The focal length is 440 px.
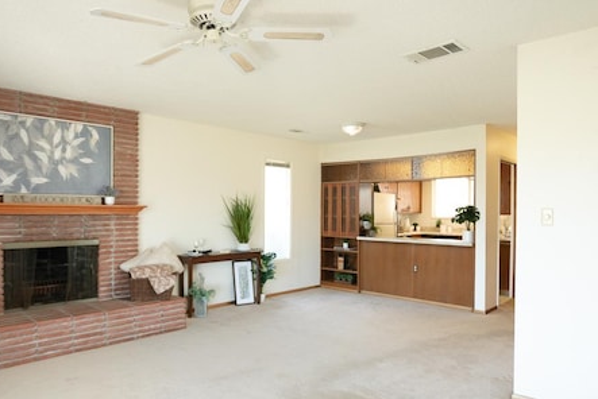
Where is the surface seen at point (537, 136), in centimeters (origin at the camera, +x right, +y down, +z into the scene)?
(159, -41, 309)

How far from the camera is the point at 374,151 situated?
279 inches

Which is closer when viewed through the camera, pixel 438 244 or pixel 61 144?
pixel 61 144

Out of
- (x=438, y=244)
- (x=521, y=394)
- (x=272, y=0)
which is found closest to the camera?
(x=272, y=0)

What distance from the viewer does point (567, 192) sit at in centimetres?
296

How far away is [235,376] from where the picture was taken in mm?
3332

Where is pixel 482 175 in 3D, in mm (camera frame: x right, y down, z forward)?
(2389, -290, 5951)

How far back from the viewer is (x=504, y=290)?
715 cm

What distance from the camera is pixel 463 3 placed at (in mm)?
2587

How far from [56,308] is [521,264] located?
4.19 meters

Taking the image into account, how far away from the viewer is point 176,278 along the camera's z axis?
5.02 meters

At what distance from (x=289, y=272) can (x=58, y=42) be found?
489 centimetres

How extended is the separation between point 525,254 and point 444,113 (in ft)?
8.47

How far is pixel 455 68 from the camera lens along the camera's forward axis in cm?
366

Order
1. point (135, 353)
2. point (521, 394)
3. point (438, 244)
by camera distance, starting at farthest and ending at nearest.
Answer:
1. point (438, 244)
2. point (135, 353)
3. point (521, 394)

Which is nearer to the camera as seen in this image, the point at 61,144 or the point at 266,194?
the point at 61,144

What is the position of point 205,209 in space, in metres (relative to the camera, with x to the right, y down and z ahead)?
(-1.26, 0.15, 5.86)

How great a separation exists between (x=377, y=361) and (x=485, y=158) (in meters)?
3.39

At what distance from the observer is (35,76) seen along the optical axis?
3760mm

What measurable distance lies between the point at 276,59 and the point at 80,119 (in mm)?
2514

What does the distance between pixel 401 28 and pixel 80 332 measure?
3671 millimetres

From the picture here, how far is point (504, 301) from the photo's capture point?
6.61 m

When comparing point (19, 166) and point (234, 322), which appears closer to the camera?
point (19, 166)
